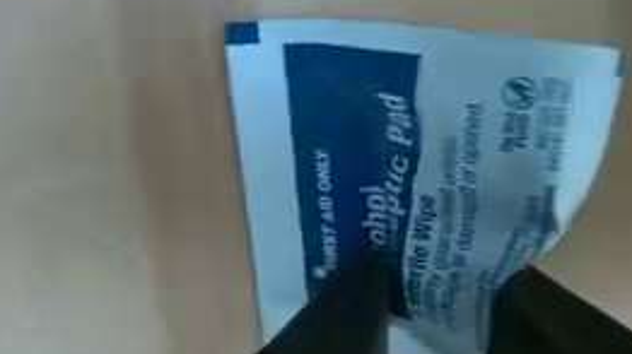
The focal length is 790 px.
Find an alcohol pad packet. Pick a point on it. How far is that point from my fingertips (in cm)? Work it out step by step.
Where the fingertips would meet: at (448, 297), depth ≈ 10.9 cm
Alcohol pad packet: at (423, 131), depth ≈ 9.8 cm
Ahead = object depth - fingertip depth = 9.8 - 10.9 = -1.1 cm
Right of the fingertips ≈ -0.4 cm
Down from the fingertips ≈ -2.2 cm
Distance = √(ahead² + right² + down²) = √((-1.1)² + (-0.4)² + (-2.2)²) = 2.5 cm
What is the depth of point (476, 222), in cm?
9.7
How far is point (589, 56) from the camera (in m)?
0.089
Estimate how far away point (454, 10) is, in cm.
10.1
